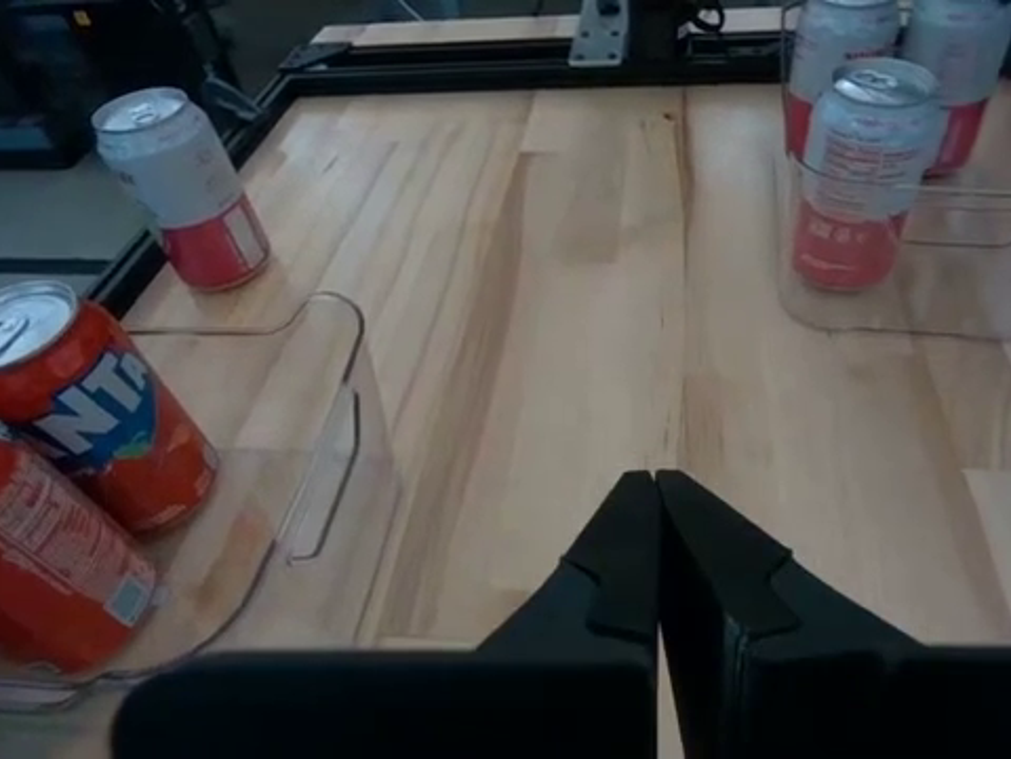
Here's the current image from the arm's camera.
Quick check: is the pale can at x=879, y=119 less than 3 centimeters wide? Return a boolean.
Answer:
false
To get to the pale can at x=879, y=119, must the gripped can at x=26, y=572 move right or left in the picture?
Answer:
right
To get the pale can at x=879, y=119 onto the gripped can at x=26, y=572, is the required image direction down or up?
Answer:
down
